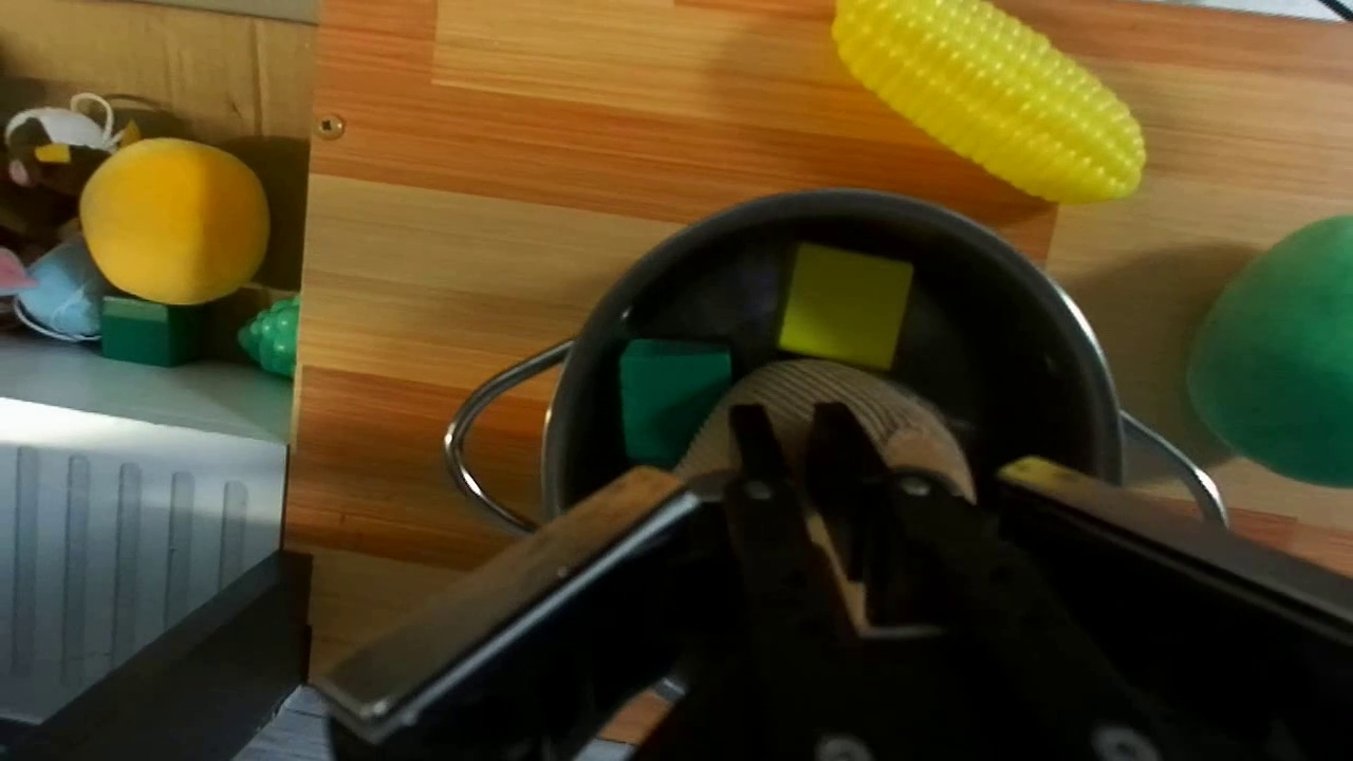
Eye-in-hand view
Operator: Could you tell me the width of the yellow block at [848, 286]? Use metres. No need to be exact. Answer in JSON.
Robot: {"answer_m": 0.03}
Operator: How far does the camera sit from the yellow block at [848, 286]? Use metres. No need to be exact. Answer in JSON.
Robot: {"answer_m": 0.19}
Operator: If I drew a straight line from the green block at [152, 331] to the yellow corn at [946, 56], how long would it be? Use metres. No need to be exact. Answer in JSON.
Robot: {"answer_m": 0.34}
Operator: Given the green block at [152, 331] and the yellow corn, return the one closer to the camera. Answer in JSON.
Robot: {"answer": "yellow corn"}
